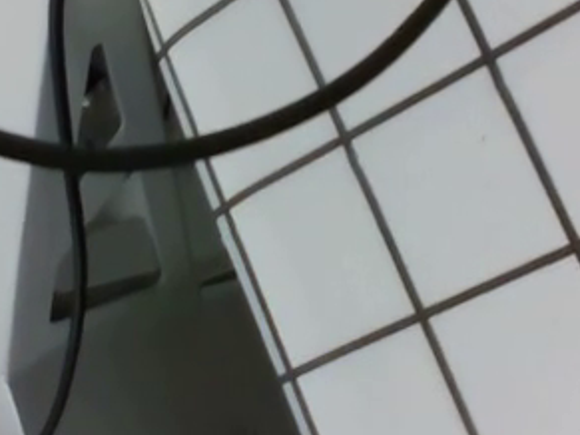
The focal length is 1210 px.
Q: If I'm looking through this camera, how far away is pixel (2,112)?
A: About 39 centimeters
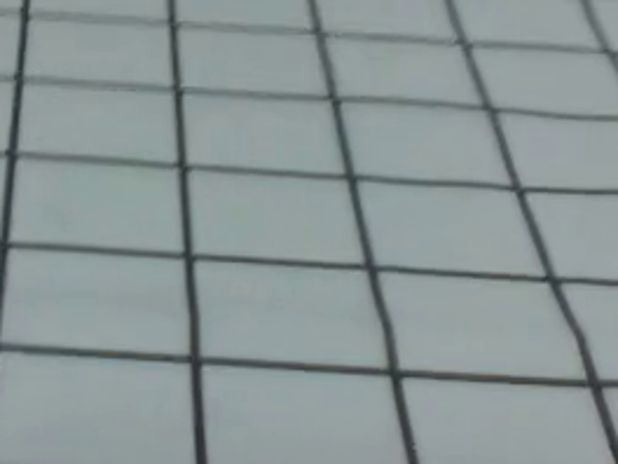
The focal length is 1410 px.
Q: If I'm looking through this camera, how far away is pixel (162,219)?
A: About 41 centimeters
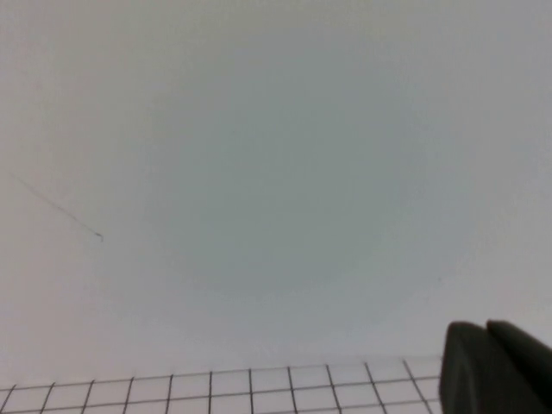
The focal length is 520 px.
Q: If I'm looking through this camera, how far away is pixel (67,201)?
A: About 56 centimeters
